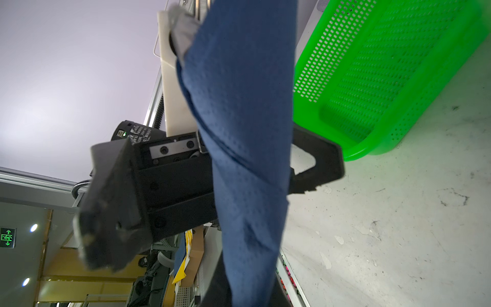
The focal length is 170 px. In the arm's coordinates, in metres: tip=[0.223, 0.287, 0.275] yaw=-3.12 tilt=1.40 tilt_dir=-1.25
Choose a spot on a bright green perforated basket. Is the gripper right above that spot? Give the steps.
Bright green perforated basket: pixel (385, 79)
Going straight down, the gripper lands at: (441, 283)
Error right in the picture ≈ 0.099 m (as if seen from straight overhead; perspective puts the point's pixel left of the landing spot)
Error up in the picture ≈ 0.266 m
Picture right, in the arm's axes = (cos(yaw), sin(yaw)) = (cos(-3.12), sin(-3.12)) = (-1.000, -0.022)
Picture up, in the arm's axes = (-sin(yaw), cos(yaw)) = (0.022, -1.000)
Move = error right × picture right + error up × picture up = 0.099 × (-1.000, -0.022) + 0.266 × (0.022, -1.000) = (-0.093, -0.268) m
New position = tip + move = (0.223, 0.287) + (-0.093, -0.268) = (0.130, 0.019) m
Distance to move = √((-0.093)² + (-0.268)²) = 0.284 m
Lined up (within 0.02 m)? 0.284 ≥ 0.02, so no
